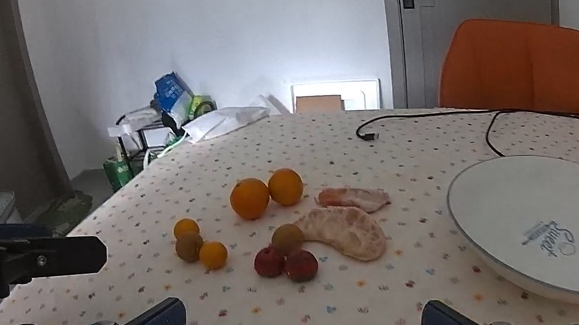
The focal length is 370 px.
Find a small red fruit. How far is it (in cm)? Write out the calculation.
Location: (267, 265)
Opposite edges: (269, 246), (269, 277)
Span in pixels = 277 - 246 = 31 px
True span ≈ 2.5 cm
Depth = focal length × true span / span in pixels = 370 × 2.5 / 31 = 29.8 cm
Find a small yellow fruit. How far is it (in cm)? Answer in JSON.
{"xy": [185, 224], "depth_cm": 34.6}
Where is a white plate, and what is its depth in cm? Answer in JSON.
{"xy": [558, 227], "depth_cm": 27.6}
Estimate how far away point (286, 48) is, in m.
1.77
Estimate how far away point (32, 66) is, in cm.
210.3
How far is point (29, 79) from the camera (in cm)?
202.2
